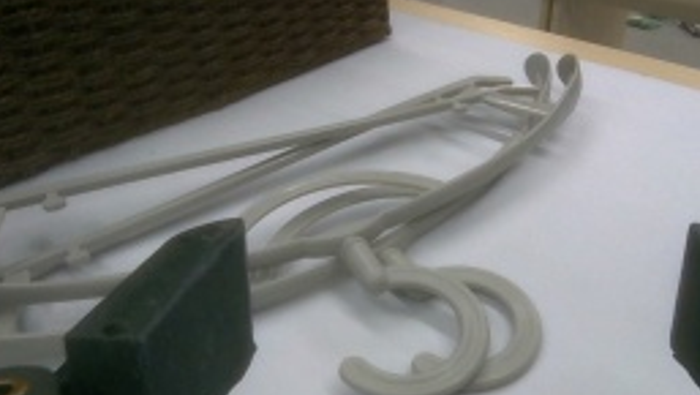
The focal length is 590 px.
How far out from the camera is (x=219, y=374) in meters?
0.085

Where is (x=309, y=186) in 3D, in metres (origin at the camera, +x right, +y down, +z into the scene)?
(-0.021, -0.006, 0.324)

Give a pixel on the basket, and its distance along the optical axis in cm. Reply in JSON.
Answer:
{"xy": [104, 20], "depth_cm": 36.2}

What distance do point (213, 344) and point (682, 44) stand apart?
2.518 m

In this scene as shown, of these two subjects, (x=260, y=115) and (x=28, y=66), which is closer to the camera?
(x=28, y=66)

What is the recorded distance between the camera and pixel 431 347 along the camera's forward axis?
235 mm

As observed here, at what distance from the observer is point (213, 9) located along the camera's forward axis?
15.96 inches

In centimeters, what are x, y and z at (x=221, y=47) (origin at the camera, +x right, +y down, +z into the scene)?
(-8.7, -10.3, 41.9)

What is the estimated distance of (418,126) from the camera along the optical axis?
1.291ft

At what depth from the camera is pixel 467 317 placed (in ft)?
0.771

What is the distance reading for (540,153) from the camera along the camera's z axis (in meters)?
0.353

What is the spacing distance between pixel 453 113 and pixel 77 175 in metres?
0.239

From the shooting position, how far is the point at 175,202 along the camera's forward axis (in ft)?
1.058

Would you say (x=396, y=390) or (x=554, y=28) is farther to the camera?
(x=554, y=28)

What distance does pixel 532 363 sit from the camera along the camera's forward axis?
0.731 ft

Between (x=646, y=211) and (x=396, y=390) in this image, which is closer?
(x=396, y=390)

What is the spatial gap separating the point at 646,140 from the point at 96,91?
34.0 centimetres

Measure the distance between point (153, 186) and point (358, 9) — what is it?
24.1cm
